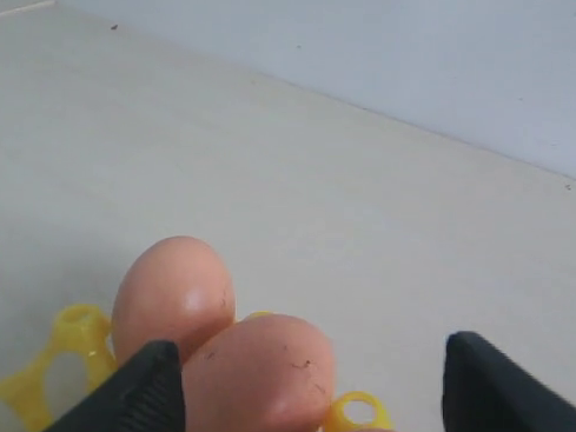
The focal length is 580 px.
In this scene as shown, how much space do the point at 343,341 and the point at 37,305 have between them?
0.477 feet

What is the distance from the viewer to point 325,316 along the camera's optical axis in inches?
10.86

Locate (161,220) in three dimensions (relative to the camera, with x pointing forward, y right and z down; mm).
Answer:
(335, -72, 3)

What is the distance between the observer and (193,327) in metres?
0.197

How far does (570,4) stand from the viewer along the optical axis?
0.328 metres

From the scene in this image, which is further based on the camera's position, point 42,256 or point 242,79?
point 242,79

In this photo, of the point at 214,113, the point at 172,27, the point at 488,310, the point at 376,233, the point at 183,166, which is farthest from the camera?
the point at 172,27

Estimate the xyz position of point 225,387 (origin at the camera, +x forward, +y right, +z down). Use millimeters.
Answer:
(161, -17, 48)

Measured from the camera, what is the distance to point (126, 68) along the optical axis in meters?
0.512

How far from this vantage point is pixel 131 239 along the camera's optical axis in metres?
0.321

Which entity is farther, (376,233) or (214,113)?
(214,113)

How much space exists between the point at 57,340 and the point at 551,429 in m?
0.182

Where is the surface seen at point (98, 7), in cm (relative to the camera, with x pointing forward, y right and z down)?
(61.3, -19.6, -21.6)

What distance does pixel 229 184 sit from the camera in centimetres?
36.8

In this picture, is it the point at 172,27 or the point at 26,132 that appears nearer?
the point at 26,132

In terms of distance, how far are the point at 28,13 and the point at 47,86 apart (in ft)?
0.649

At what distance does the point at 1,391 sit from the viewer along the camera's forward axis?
208 mm

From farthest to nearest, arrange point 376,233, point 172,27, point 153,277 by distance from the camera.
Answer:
1. point 172,27
2. point 376,233
3. point 153,277

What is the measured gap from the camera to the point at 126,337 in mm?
199

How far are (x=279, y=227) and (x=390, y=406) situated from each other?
128mm

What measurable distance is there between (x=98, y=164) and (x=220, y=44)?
19.5cm

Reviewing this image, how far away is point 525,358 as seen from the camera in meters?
0.256
